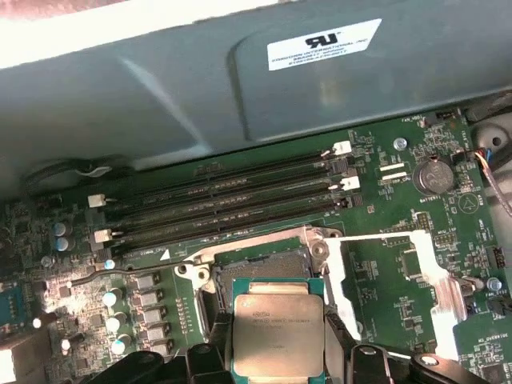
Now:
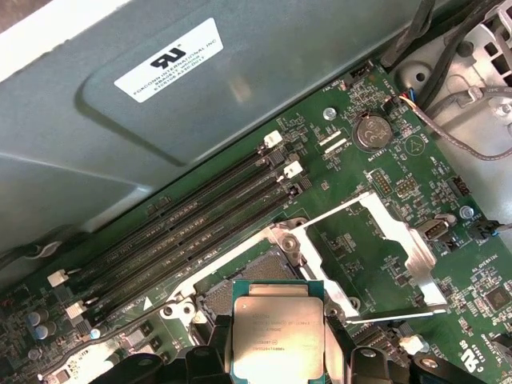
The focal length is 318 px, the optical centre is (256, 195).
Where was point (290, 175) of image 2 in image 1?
[345, 187]
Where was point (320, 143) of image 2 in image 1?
[380, 168]
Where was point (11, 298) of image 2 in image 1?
[45, 202]
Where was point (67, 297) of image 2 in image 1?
[100, 221]
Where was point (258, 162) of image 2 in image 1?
[317, 164]
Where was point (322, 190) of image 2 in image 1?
[366, 212]
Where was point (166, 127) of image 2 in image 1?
[267, 101]
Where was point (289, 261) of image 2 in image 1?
[312, 266]
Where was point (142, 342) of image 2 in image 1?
[149, 289]
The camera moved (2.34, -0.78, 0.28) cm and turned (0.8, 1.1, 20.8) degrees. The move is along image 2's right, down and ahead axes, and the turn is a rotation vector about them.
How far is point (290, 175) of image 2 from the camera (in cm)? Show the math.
Same point in image 1: (345, 187)
Lens distortion: small
With the camera's turn undone = (345, 187) rotated by (-0.8, -1.1, -20.8) degrees = (331, 162)
Shift in x = 331 - 290 = 41 px
Pixels from centre = 331 - 256 = 75 px
Depth = (focal length × move right - pixels from centre × move ahead) / shift = (318 × 2.34 - 75 × 0.28) / 41 = (744.12 - 21) / 41 = 723.12 / 41 = 17.6 cm
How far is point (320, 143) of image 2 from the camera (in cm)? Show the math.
Same point in image 1: (380, 168)
Lens distortion: small
With the camera's turn undone = (380, 168) rotated by (-0.8, -1.1, -20.8) degrees = (356, 132)
Shift in x = 356 - 320 = 36 px
Pixels from centre = 356 - 256 = 100 px
Depth = (focal length × move right - pixels from centre × move ahead) / shift = (318 × 2.34 - 100 × 0.28) / 36 = (744.12 - 28) / 36 = 716.12 / 36 = 19.9 cm
